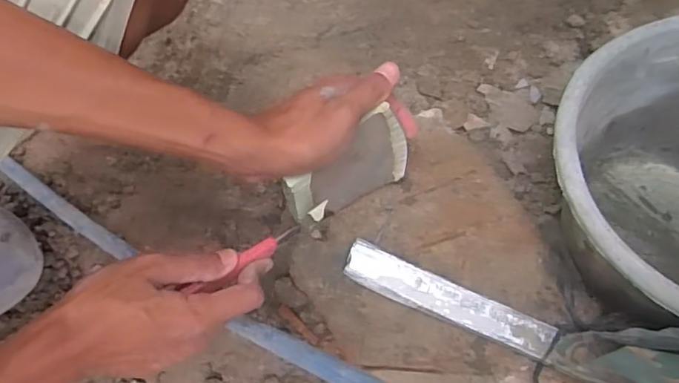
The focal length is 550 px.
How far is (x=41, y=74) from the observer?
0.312 metres

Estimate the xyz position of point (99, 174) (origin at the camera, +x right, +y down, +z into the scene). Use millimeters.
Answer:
(-265, -19, 613)

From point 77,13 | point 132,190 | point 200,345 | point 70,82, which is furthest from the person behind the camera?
point 132,190

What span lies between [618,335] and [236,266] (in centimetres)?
28.4

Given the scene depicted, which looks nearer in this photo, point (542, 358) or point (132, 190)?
point (542, 358)

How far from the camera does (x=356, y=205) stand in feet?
1.619

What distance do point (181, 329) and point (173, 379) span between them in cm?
17.5

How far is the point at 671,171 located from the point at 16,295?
0.662 meters

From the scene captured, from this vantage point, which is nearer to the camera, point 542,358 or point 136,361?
point 136,361

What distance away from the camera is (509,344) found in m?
0.440

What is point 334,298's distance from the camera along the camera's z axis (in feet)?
1.529

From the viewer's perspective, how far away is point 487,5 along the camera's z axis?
648 millimetres

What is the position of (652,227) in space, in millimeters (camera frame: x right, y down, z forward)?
(298, 34, 528)

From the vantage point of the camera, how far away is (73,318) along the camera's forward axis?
13.97 inches

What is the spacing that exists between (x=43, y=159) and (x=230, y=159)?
35.5 cm

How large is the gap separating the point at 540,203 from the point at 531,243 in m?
0.078

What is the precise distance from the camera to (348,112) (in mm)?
398

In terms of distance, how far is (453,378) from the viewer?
0.444 meters

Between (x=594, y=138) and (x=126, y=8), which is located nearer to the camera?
(x=126, y=8)

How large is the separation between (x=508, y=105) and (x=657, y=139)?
0.473 ft

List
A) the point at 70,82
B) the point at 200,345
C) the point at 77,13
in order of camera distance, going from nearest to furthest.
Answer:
the point at 70,82 < the point at 77,13 < the point at 200,345

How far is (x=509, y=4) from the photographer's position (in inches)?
25.45

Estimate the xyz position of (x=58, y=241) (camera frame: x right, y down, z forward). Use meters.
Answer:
(-0.301, 0.053, 0.593)
